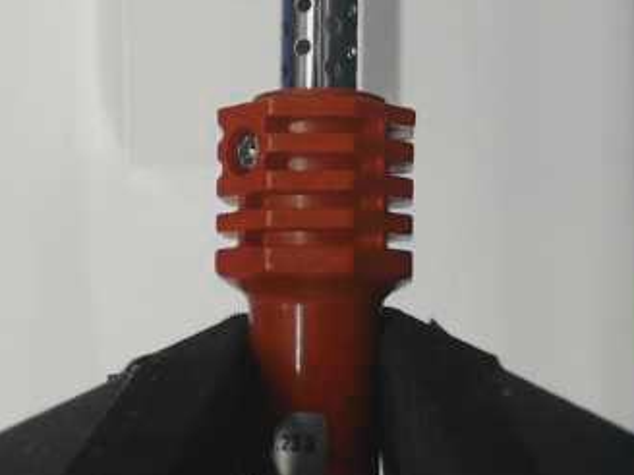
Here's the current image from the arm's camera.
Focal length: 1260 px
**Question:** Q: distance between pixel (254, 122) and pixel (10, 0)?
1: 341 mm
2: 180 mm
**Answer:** 2

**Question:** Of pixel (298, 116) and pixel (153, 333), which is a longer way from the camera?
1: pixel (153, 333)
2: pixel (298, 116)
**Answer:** 1

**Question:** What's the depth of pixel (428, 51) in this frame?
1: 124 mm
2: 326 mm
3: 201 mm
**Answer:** 2

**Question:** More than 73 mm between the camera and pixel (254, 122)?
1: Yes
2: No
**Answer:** 1

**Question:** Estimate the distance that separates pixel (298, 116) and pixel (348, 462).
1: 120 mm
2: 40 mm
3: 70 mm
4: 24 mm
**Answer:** 2

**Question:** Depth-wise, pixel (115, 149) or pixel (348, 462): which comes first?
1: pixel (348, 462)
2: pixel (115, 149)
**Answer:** 1

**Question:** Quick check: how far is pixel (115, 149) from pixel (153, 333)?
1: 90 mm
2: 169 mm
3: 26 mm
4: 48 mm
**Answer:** 4

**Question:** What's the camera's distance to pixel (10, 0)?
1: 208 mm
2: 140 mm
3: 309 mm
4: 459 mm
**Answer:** 3

